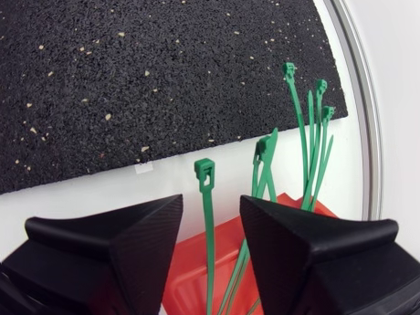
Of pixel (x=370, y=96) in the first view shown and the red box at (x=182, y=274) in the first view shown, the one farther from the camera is pixel (x=370, y=96) in the first view shown.
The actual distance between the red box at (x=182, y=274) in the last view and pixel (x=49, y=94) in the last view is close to 15.9 cm.
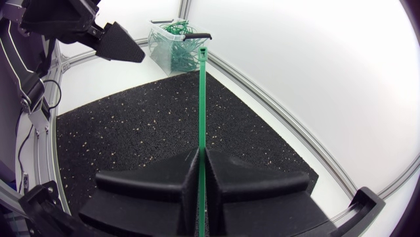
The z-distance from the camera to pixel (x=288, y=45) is 42.3 cm.
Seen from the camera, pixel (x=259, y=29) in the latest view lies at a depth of 48.5 cm.
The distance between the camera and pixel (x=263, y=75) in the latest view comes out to 54.9 cm.
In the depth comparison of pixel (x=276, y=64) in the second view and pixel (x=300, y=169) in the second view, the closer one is pixel (x=300, y=169) in the second view.
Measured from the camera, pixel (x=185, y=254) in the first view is 12.3 cm away.
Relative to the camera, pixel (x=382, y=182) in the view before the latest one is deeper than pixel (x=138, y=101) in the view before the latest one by 17.8 cm.
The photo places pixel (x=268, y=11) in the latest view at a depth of 42.1 cm.
